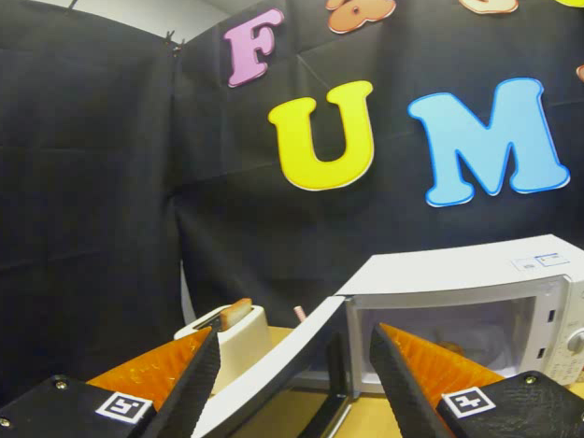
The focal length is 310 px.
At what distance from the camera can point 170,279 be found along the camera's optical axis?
38.17 inches

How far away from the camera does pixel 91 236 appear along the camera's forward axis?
744mm

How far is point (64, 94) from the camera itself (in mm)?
657

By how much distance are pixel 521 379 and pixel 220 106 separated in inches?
42.64

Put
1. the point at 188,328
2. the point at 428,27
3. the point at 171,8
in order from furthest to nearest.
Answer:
the point at 171,8 → the point at 428,27 → the point at 188,328

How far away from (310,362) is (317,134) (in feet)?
2.19

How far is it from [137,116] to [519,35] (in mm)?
1187

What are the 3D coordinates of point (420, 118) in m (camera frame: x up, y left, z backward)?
(0.274, -0.304, -0.646)

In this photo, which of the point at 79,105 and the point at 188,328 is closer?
the point at 188,328

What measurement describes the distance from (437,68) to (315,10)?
48.4cm

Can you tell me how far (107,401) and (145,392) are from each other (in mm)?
19

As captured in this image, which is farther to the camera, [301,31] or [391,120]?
[301,31]

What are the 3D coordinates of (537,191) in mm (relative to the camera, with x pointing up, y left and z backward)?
(64, -543, -514)

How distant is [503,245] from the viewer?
47.7cm

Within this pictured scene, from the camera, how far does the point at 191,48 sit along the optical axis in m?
1.03

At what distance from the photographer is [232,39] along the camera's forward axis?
947 millimetres

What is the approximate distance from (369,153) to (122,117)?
30.81 inches

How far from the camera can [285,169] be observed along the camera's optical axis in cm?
84.6

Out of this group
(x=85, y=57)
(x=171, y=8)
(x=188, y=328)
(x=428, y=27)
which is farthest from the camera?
(x=171, y=8)

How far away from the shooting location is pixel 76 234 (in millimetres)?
704

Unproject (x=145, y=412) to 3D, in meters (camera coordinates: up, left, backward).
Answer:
(-0.067, 0.044, -0.065)

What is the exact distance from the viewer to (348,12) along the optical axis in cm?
71.1
